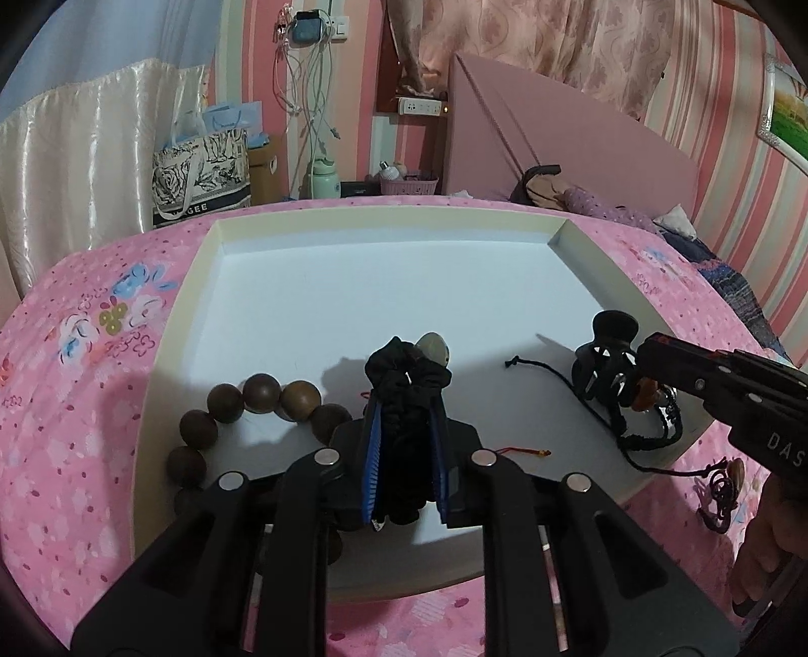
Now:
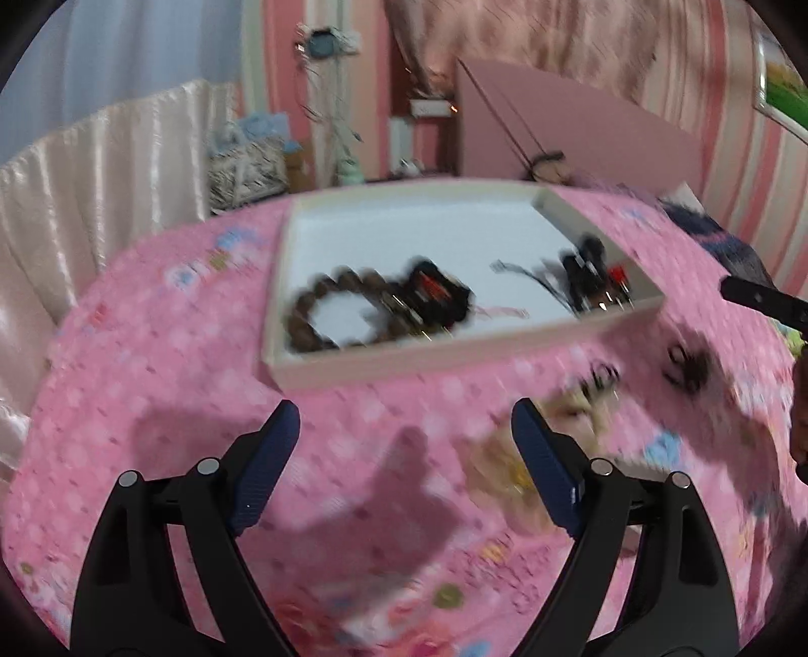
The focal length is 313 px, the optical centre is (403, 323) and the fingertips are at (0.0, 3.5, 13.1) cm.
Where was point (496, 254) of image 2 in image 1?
[501, 332]
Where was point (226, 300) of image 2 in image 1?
[109, 396]
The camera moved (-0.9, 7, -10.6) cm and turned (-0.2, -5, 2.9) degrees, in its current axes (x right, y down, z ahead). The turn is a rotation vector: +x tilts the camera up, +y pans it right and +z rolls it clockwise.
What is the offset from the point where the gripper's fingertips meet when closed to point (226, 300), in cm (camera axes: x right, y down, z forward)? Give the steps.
Match in image 1: (109, 396)
Lens distortion: too large to triangulate
Depth: about 23.9 cm
Right of the camera: about -15.3 cm
Down from the camera: about -1.9 cm
From the fingertips = (right, down, depth) - fingertips = (-15.3, -1.9, 23.9) - (0.0, 3.5, 13.1) = (-15.3, -5.4, 10.8) cm
If I closed now, would that point be between the fingertips? no
